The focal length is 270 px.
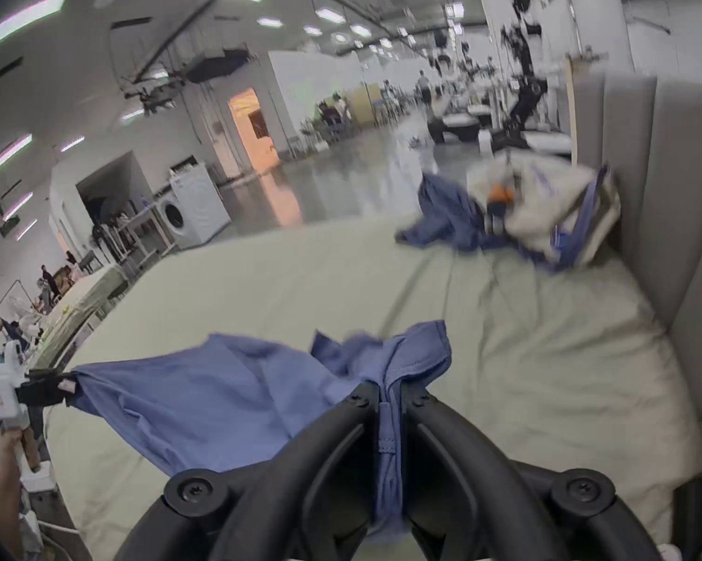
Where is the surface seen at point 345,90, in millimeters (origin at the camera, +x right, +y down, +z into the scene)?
(-288, -4809, 5638)

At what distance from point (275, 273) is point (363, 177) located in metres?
2.554

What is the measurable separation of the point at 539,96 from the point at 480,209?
1829 mm

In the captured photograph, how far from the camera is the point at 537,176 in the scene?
44.1 centimetres

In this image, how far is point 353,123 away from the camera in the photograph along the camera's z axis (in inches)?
237.16

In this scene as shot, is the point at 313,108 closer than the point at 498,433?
No

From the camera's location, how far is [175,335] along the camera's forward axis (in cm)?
63.9

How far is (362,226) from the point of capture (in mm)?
768

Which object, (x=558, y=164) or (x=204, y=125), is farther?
(x=204, y=125)

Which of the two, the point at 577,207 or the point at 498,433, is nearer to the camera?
the point at 498,433

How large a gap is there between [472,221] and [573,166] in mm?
271

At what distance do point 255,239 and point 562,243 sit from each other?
0.975 m

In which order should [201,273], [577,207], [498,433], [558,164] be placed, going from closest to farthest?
[498,433] → [577,207] → [558,164] → [201,273]

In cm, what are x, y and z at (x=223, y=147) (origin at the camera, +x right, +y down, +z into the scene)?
(-370.6, -366.5, 640.5)

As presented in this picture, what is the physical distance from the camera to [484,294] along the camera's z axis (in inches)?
16.23

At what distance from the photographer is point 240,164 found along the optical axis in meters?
6.644

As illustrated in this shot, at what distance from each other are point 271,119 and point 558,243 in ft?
24.109

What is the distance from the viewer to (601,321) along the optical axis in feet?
0.882

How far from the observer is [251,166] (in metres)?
6.576

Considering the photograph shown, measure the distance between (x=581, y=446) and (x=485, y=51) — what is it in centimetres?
576.3

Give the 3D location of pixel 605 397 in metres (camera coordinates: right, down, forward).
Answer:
(0.304, 0.149, 0.200)

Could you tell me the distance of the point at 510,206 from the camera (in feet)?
1.555

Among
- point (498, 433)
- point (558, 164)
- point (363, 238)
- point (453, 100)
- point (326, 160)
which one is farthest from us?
point (326, 160)
